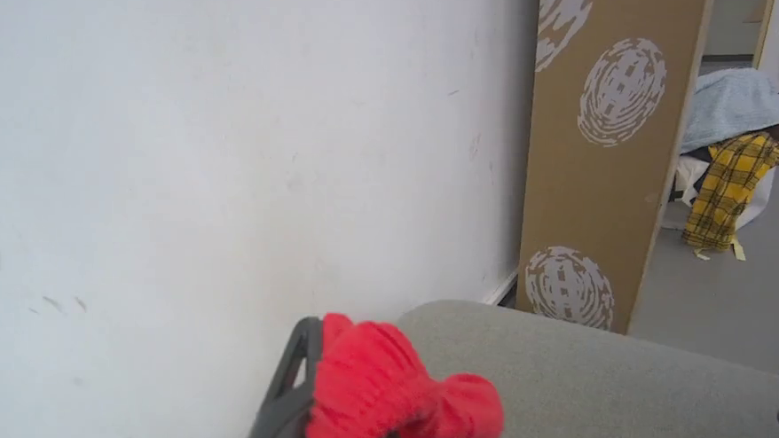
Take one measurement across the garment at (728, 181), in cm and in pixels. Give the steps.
Real size ≈ 28.8 cm
Endpoints: (689, 244), (760, 131)
Size in the image = √((760 - 689)² + (244 - 131)²) = 133 px
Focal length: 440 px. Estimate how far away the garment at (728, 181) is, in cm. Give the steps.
Distance from the camera = focal length × real size / size in the image = 440 × 28.8 / 133 = 95.3 cm
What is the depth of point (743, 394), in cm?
38.8
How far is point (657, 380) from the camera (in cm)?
42.1
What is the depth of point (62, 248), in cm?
34.3
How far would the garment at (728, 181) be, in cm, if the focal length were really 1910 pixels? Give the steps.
Distance from the camera = focal length × real size / size in the image = 1910 × 28.8 / 133 = 413.6 cm
